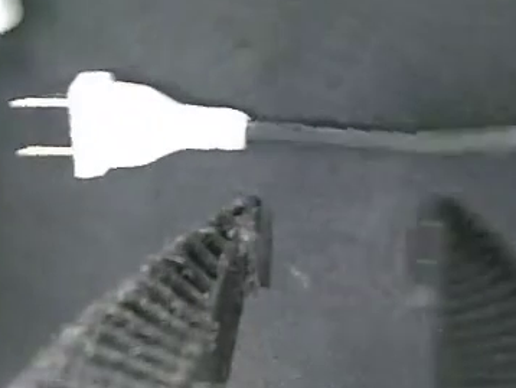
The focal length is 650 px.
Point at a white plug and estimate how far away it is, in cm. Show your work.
Position in the image: (124, 123)
Edges: (123, 82), (138, 164)
Size in the image = √((138 − 123)² + (164 − 82)²) = 83 px
Actual size ≈ 2.2 cm
Distance from the camera = focal length × actual size / size in the image = 650 × 2.2 / 83 = 17.2 cm
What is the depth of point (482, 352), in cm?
8.9
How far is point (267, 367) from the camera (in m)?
0.193
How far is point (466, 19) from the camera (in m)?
0.153
